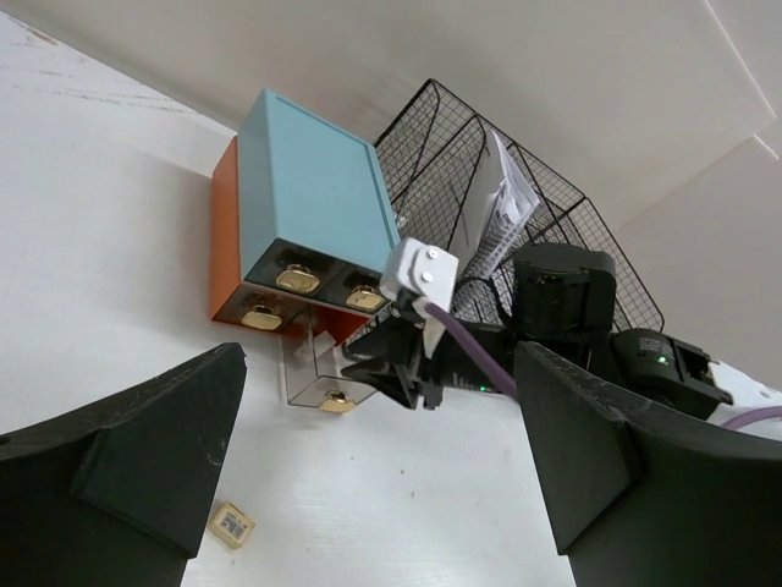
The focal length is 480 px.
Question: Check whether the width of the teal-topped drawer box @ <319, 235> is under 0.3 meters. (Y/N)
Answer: Y

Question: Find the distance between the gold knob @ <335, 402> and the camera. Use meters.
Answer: 0.488

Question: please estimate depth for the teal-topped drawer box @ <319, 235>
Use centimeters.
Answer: 45.2

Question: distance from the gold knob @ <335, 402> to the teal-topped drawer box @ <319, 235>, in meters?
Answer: 0.170

